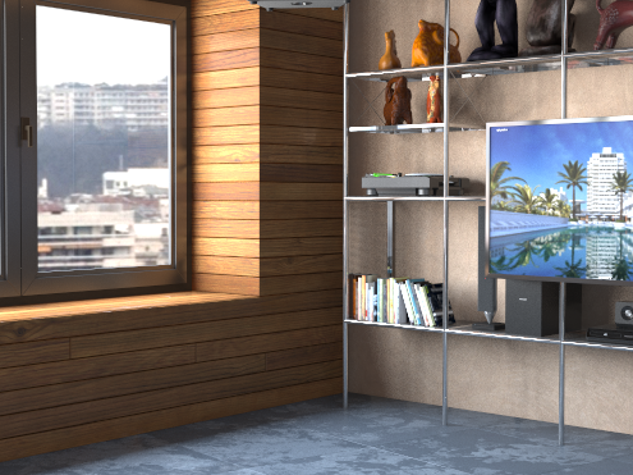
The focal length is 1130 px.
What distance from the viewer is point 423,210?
5.46m

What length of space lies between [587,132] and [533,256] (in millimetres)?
534

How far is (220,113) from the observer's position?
17.8 ft

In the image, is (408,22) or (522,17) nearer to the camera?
(522,17)

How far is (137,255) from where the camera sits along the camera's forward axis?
17.5 feet

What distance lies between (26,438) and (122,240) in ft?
4.00

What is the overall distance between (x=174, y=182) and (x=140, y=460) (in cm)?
163

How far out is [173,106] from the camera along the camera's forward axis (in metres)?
5.46

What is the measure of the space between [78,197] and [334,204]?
1.31 meters

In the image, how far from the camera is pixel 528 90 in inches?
199

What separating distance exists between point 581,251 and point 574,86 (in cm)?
89

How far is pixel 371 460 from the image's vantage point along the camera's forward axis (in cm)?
430

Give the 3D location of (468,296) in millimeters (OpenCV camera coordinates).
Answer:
(708, 274, 5305)

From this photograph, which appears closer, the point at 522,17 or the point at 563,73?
the point at 563,73

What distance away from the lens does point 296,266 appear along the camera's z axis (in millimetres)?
5470

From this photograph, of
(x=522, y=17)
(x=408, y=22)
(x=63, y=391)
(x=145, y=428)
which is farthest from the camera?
(x=408, y=22)

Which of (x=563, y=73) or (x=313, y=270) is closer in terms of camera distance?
(x=563, y=73)

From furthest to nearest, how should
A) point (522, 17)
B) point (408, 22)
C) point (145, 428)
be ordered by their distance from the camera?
point (408, 22) → point (522, 17) → point (145, 428)

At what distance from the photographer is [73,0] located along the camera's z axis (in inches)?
196

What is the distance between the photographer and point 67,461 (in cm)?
426

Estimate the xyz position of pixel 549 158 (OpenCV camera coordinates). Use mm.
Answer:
(912, -311, 4467)

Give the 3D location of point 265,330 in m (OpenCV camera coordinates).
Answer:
(-0.24, 0.44, 5.32)

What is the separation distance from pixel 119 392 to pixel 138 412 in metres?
0.14
